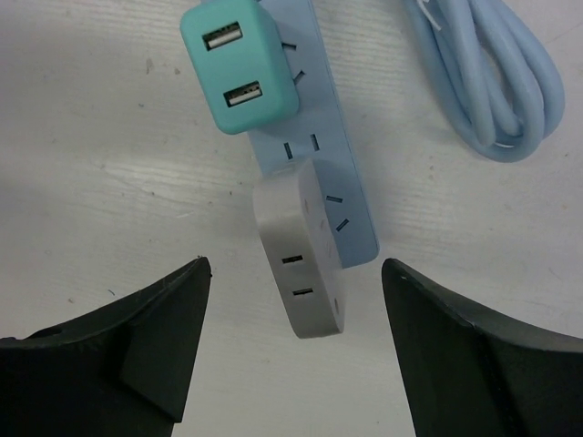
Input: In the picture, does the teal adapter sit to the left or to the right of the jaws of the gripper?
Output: left
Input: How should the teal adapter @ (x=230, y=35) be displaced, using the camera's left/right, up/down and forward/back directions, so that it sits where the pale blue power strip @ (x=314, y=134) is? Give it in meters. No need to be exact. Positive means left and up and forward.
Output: -0.03, -0.02, 0.05
